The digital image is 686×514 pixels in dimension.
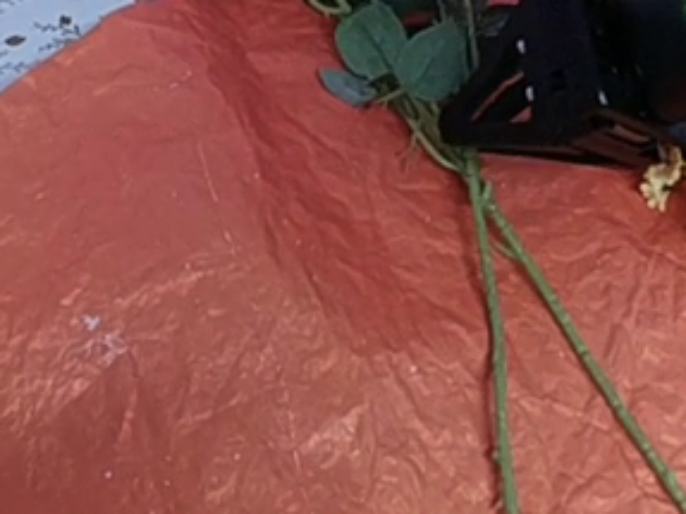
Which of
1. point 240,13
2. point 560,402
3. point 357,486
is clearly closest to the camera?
point 357,486

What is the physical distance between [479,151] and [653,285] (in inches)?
4.01

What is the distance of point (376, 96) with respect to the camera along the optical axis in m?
0.39

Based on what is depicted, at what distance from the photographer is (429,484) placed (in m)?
0.28

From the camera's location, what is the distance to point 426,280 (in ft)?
1.09

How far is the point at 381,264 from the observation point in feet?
1.09

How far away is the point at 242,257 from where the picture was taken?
302 mm

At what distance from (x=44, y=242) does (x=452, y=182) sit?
7.19 inches

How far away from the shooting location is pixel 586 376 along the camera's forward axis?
32.4cm

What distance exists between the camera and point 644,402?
32.3 cm

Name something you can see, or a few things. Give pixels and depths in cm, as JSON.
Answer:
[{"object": "orange paper", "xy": [144, 352], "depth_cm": 27.7}]

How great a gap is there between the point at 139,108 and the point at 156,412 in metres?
0.13

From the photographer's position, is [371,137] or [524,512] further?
[371,137]

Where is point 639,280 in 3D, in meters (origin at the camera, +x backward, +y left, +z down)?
(-0.356, -0.135, 0.011)

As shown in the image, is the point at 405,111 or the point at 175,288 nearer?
the point at 175,288

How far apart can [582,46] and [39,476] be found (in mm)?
236

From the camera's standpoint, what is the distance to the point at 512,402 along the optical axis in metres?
0.31

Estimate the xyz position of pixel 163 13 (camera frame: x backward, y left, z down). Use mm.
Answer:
(-361, 84, -112)
